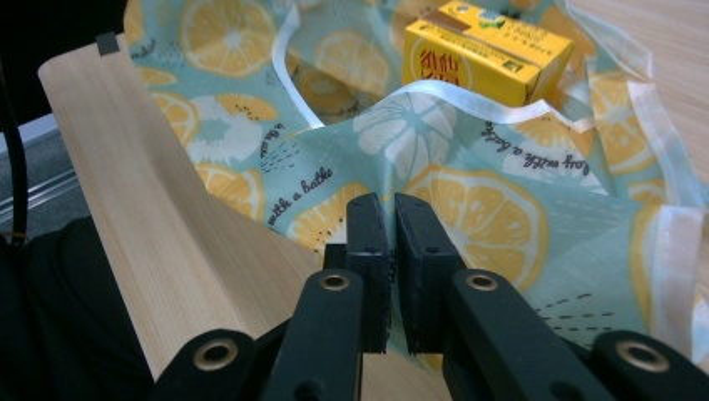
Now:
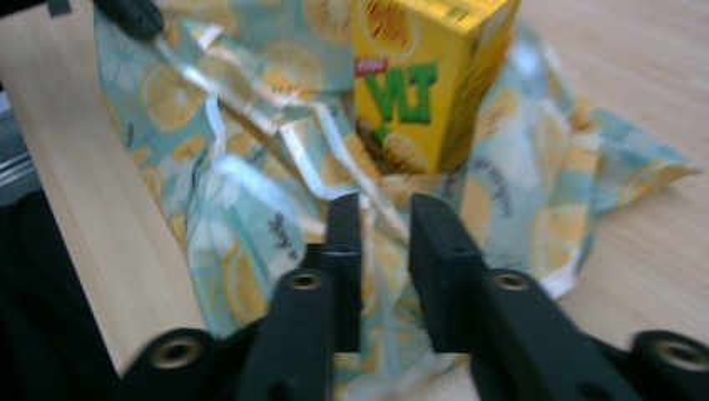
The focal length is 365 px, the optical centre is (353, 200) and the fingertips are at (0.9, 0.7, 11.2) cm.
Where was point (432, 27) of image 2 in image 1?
[488, 74]
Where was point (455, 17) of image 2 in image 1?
[511, 69]
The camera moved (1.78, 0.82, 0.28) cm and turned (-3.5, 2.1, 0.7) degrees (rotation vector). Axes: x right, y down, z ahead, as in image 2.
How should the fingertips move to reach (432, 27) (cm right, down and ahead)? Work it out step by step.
Same point in image 1: (488, 74)
Lens distortion: small
Corrected for the turn = (488, 74) rotated by (3.5, -2.1, -0.7) degrees = (474, 49)
Disparity in x = 474 - 432 = 42 px
Pixels from centre = 474 - 353 = 121 px
Depth = (focal length * move right - pixels from centre * move ahead) / disparity = (365 * 1.78 - 121 * 0.28) / 42 = (649.7 - 33.88) / 42 = 615.82 / 42 = 14.7 cm
Right of the camera = (x - centre x) * depth / focal length = (432 - 353) * 14.7 / 365 = 3.2 cm
Down from the camera = (y - centre y) * depth / focal length = (27 - 200) * 14.7 / 365 = -7.0 cm
From the fingertips = (right, down, depth) - fingertips = (3.2, -7.0, 14.7) - (0.9, 0.7, 11.2) = (2.3, -7.7, 3.5) cm
Between the fingers? no
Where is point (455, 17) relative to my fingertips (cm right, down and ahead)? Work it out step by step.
Same point in image 1: (511, 69)
Lens distortion: small
Corrected for the turn = (511, 69) rotated by (3.5, -2.1, -0.7) degrees = (497, 44)
Disparity in x = 497 - 455 = 42 px
Pixels from centre = 497 - 353 = 144 px
Depth = (focal length * move right - pixels from centre * move ahead) / disparity = (365 * 1.78 - 144 * 0.28) / 42 = (649.7 - 40.32) / 42 = 609.38 / 42 = 14.5 cm
Right of the camera = (x - centre x) * depth / focal length = (455 - 353) * 14.5 / 365 = 4.1 cm
Down from the camera = (y - centre y) * depth / focal length = (17 - 200) * 14.5 / 365 = -7.3 cm
From the fingertips = (right, down, depth) - fingertips = (4.1, -7.3, 14.5) - (0.9, 0.7, 11.2) = (3.2, -8.0, 3.3) cm
Between the fingers? no
